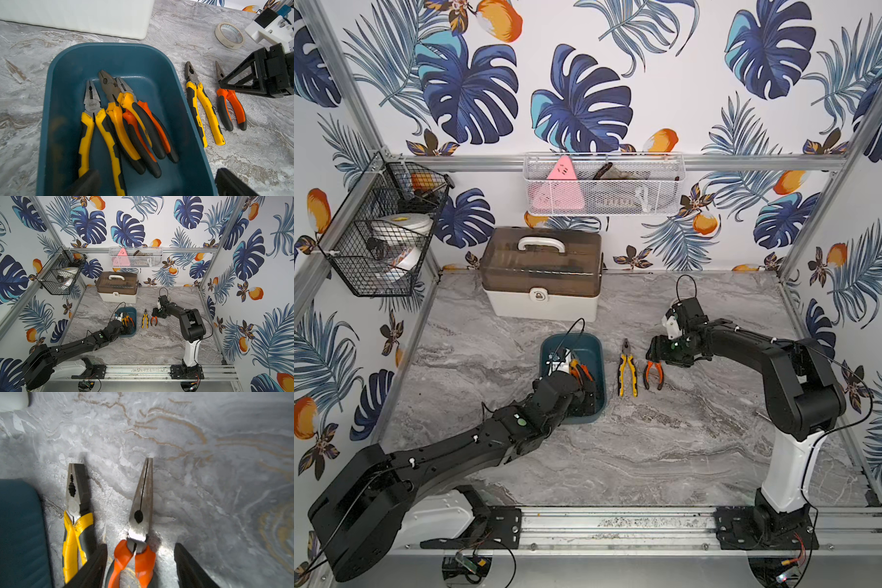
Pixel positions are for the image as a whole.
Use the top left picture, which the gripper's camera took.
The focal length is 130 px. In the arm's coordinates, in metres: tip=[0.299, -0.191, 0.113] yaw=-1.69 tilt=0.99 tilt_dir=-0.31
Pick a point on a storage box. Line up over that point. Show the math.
Storage box: pixel (136, 62)
Where the gripper would land: (139, 177)
Offset right in the picture ≈ -0.020 m
Offset up in the picture ≈ 0.169 m
Picture right, in the arm's axes = (cos(yaw), sin(yaw)) = (cos(-1.69), sin(-1.69)) = (-0.119, -0.993)
Picture up, in the arm's axes = (-sin(yaw), cos(yaw)) = (0.993, -0.119)
Move = offset right × picture right + offset up × picture up = -0.020 × (-0.119, -0.993) + 0.169 × (0.993, -0.119) = (0.170, 0.000) m
Target = tip + move = (0.299, -0.191) + (0.170, 0.000) = (0.469, -0.191) m
Distance to move = √(0.170² + 0.000²) = 0.170 m
Lined up already (within 0.02 m)? 0.170 ≥ 0.02, so no
